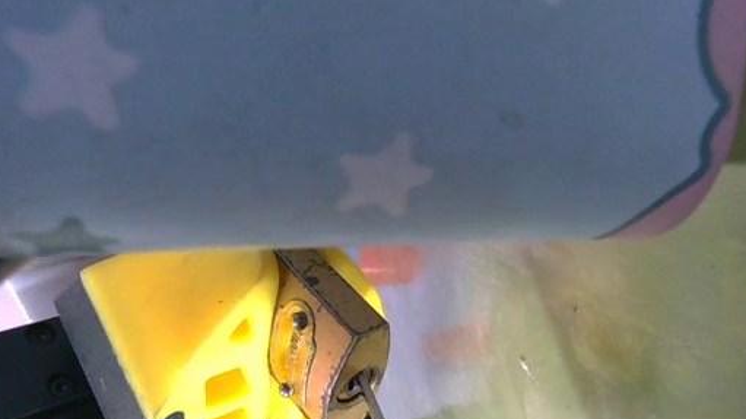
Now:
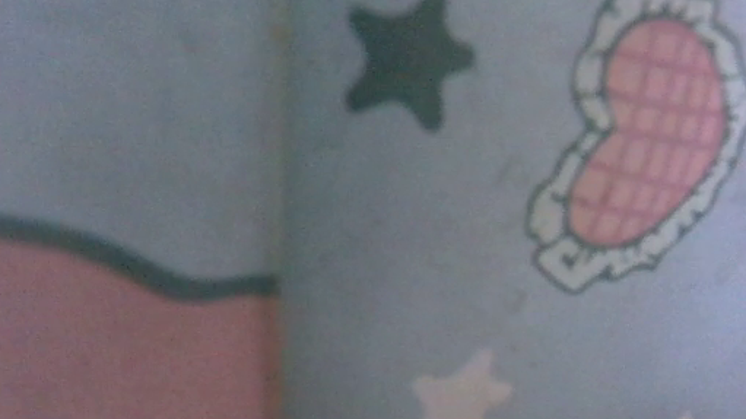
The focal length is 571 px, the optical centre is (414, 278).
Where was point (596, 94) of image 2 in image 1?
out of view
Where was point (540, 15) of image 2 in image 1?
out of view
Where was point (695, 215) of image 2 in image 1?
out of view
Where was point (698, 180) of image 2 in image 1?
out of view
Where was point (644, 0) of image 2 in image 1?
out of view
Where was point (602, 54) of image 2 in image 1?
out of view
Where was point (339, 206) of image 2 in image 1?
out of view
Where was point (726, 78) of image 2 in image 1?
out of view
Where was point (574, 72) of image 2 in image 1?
out of view
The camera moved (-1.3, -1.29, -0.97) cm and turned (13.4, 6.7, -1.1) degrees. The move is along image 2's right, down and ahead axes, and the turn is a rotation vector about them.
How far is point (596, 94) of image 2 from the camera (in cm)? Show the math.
Same point in image 1: out of view, so can't triangulate
Estimated depth ≈ 4.7 cm
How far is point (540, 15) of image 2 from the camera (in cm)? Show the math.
Same point in image 1: out of view, so can't triangulate
Estimated depth ≈ 4.4 cm
